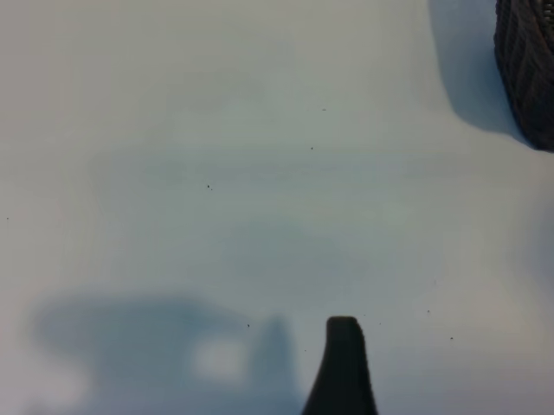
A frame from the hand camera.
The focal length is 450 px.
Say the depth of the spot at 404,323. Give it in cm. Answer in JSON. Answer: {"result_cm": 23.6}
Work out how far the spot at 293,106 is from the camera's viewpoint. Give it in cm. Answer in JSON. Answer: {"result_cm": 30.5}
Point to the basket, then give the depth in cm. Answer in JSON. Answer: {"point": [528, 70], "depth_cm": 27.7}
